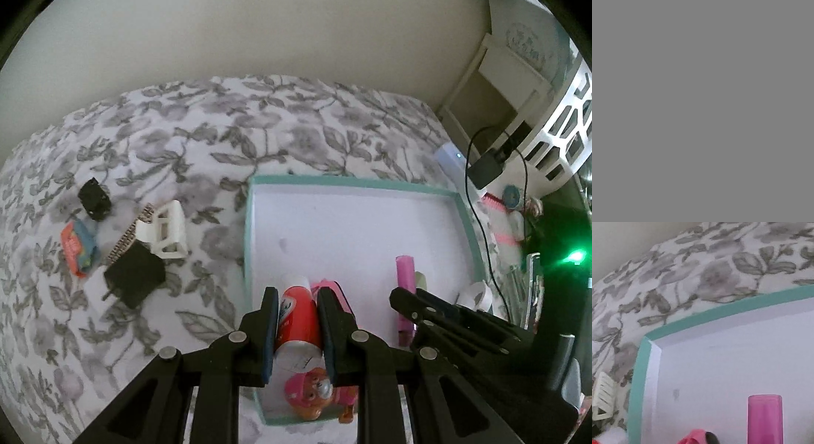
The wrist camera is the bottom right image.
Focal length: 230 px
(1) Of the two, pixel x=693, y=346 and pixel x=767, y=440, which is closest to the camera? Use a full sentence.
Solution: In this photo, of pixel x=693, y=346 and pixel x=767, y=440, the one closer to the camera is pixel x=767, y=440.
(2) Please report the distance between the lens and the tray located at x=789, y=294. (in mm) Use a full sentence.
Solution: The camera's distance to the tray located at x=789, y=294 comes out to 185 mm.
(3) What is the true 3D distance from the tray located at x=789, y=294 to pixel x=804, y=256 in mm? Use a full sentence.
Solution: The Euclidean distance from the tray located at x=789, y=294 to pixel x=804, y=256 measures 89 mm.
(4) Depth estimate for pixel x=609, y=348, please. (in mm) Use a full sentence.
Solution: The z-distance from the camera to pixel x=609, y=348 is 330 mm.
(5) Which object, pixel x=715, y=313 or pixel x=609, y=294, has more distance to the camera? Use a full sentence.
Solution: Of the pair pixel x=715, y=313 and pixel x=609, y=294, the one farther out is pixel x=609, y=294.
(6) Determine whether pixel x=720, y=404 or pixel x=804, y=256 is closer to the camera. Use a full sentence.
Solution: Checking pixel x=720, y=404 against pixel x=804, y=256, the one with less depth is pixel x=720, y=404.
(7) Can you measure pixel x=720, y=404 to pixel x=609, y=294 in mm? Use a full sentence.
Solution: The distance separating pixel x=720, y=404 and pixel x=609, y=294 is roughly 369 mm.
